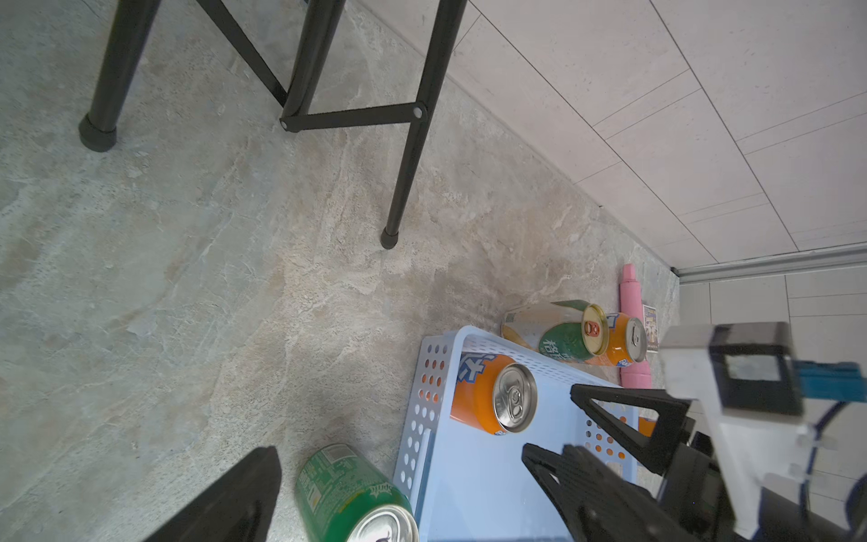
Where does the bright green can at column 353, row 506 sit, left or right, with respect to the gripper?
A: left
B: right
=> A
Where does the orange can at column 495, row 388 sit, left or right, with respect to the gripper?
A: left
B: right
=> B
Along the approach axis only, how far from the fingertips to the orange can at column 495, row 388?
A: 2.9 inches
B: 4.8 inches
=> B
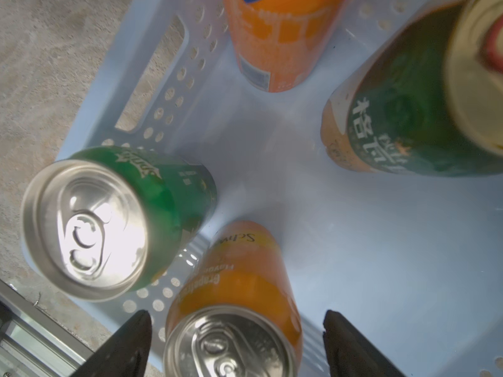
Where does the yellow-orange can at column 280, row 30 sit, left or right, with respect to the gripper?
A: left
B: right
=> B
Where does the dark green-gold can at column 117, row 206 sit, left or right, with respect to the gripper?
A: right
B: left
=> B
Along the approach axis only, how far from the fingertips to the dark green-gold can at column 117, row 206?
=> 0.3 inches.
